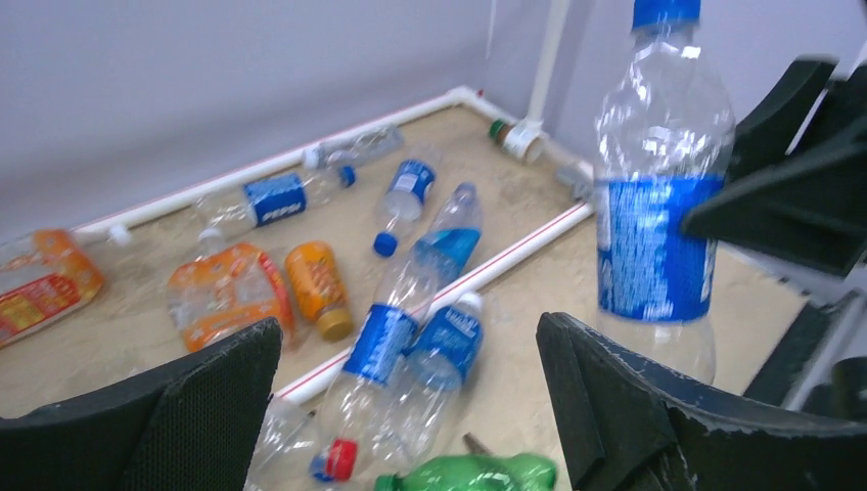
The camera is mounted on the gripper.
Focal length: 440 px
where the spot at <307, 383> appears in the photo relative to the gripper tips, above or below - Below
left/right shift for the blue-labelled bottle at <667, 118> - 12.0 cm to the right
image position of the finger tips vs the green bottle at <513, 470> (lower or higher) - Higher
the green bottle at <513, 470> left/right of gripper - Right
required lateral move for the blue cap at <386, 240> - Left
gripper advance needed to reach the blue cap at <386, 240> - 31.1 cm
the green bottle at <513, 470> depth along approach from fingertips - 2.7 cm
